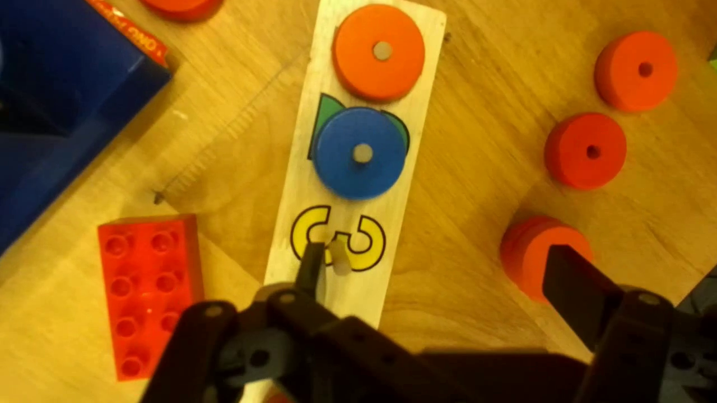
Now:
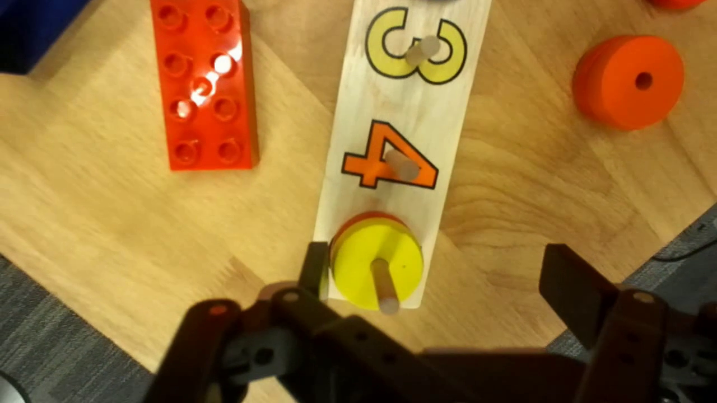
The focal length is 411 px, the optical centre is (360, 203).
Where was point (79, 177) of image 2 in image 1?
[24, 380]
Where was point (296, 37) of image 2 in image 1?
[241, 234]
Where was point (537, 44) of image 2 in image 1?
[465, 224]
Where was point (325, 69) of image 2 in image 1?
[270, 260]
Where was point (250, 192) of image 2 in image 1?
hidden
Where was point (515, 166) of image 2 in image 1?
[454, 331]
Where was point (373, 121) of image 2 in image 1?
hidden
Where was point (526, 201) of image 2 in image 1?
hidden
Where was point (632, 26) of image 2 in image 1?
[547, 203]
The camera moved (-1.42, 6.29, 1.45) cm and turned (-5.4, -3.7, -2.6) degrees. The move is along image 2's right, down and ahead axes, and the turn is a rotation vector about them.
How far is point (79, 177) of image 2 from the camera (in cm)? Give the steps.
Match in image 1: (24, 380)
Lens distortion: small
Without the rotation = (24, 380) rotated by (5.4, 3.7, 2.6) degrees = (70, 315)
Parallax in y = 315 − 177 = 138 px
Pixels from centre = 315 − 203 = 112 px
Depth = (focal length × move down − pixels from centre × move ahead) / parallax = (411 × 6.29 − 112 × 1.45) / 138 = (2585.19 − 162.4) / 138 = 2422.79 / 138 = 17.6 cm
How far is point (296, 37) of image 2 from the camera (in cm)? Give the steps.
Match in image 1: (241, 234)
Lens distortion: small
Without the rotation = (241, 234) rotated by (5.4, 3.7, 2.6) degrees = (269, 190)
Parallax in y = 190 − 37 = 153 px
Pixels from centre = 190 − 203 = -13 px
Depth = (focal length × move down − pixels from centre × move ahead) / parallax = (411 × 6.29 − (-13) × 1.45) / 153 = (2585.19 − (-18.85)) / 153 = 2604.04 / 153 = 17.0 cm
